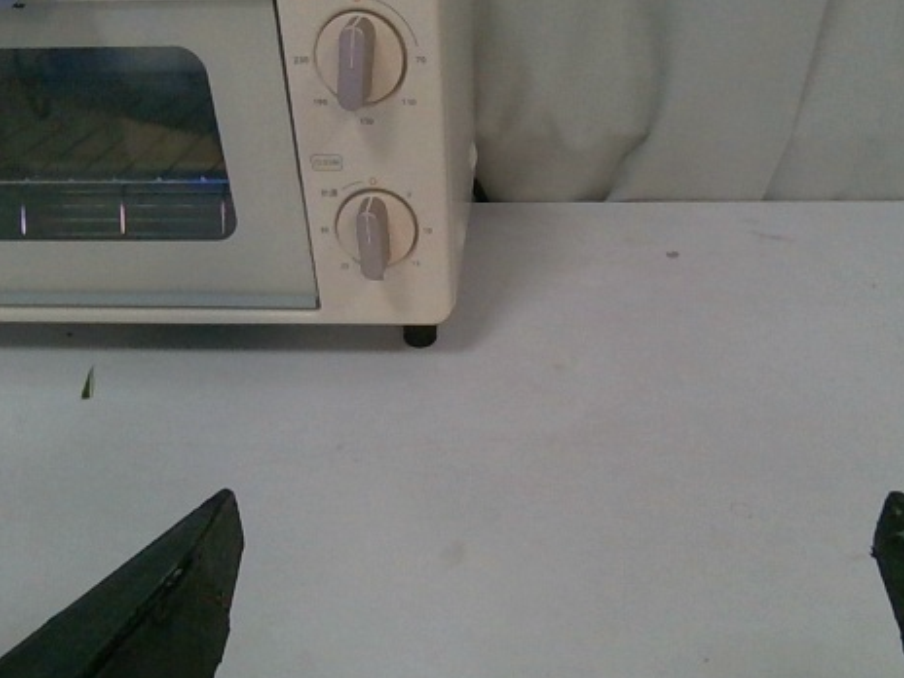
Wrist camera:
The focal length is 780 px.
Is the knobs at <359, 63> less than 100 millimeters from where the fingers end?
No
